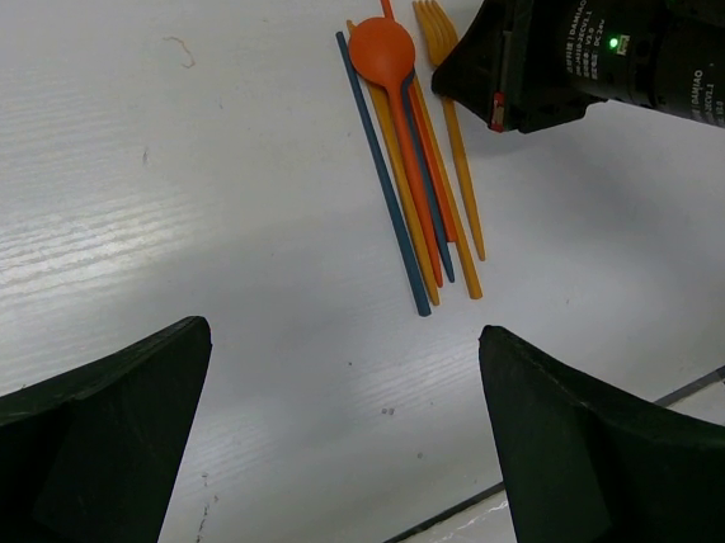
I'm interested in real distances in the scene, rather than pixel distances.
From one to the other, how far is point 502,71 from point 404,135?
0.281 feet

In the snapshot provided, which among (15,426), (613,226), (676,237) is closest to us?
(15,426)

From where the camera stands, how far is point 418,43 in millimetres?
328

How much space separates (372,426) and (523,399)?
22.1 cm

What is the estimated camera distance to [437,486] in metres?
0.337

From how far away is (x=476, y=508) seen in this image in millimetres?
347

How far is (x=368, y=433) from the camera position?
0.318 m

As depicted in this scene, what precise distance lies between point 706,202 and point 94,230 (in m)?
0.477

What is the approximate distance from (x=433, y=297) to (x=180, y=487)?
0.622ft

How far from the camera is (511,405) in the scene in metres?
0.121

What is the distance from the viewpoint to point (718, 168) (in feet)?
1.440

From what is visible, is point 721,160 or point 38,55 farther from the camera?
point 721,160

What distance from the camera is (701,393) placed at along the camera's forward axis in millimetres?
428

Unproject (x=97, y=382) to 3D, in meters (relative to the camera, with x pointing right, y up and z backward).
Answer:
(-0.049, -0.021, -0.091)

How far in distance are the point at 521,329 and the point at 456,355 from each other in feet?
0.186

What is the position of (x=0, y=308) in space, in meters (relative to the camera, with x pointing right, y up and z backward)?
(-0.179, -0.019, -0.244)

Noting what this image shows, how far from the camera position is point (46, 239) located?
0.251 meters

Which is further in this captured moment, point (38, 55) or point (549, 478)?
point (38, 55)

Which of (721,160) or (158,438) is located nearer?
(158,438)

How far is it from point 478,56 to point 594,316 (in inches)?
8.70

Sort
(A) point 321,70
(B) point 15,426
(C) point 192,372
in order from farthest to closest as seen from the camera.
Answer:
(A) point 321,70 > (C) point 192,372 > (B) point 15,426

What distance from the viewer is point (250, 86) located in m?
0.289

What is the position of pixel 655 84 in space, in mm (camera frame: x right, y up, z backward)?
(115, 74, -195)
